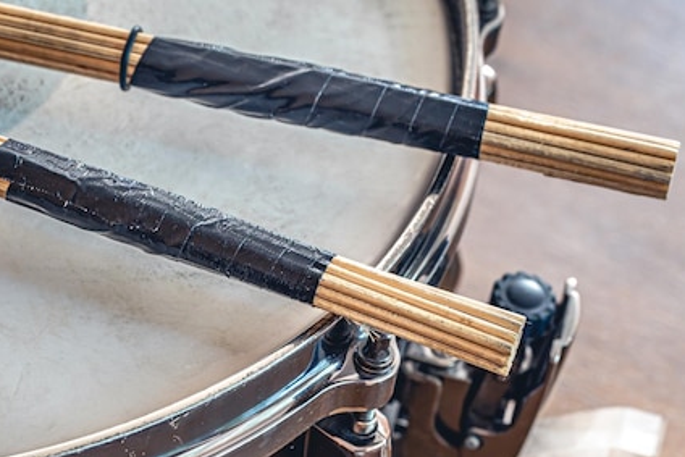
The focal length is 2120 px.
Q: Depth of the drum hardware bracket at pixel (477, 414) from the viewer?
A: 127.9 cm
B: 62.2 cm
A: B: 62.2 cm
Q: quick q: the white paper scrap under 80 cm from the cam?
A: Yes
B: No
A: A: Yes
Q: Between the white paper scrap at pixel (593, 440) and the drum hardware bracket at pixel (477, 414), what's the distance?
A: 0.5 cm
B: 1.0 cm
C: 2.0 cm
D: 4.1 cm
A: D: 4.1 cm
Q: what's the real distance the spot at pixel (222, 393) to the spot at pixel (403, 427)
A: 25.2 cm
B: 75.1 cm
C: 43.5 cm
D: 14.6 cm
A: D: 14.6 cm
Q: Let me know the depth of the spot at pixel (403, 427).
A: 62.4 cm
B: 14.2 cm
C: 6.8 cm
D: 29.8 cm
A: A: 62.4 cm
Q: Looking at this photo, is the spot at pixel (88, 373) or the spot at pixel (406, 409) farther from where the picture was taken?
A: the spot at pixel (406, 409)
B: the spot at pixel (88, 373)
A: A: the spot at pixel (406, 409)
Q: Estimate the real-world distance between the spot at pixel (406, 409) and the spot at pixel (88, 373).
A: 43.1 cm
B: 14.7 cm
C: 25.2 cm
D: 73.7 cm
A: B: 14.7 cm
Q: Depth of the spot at pixel (222, 393) from the viewer?
A: 144.7 cm
B: 249.4 cm
C: 84.0 cm
D: 48.7 cm
A: D: 48.7 cm
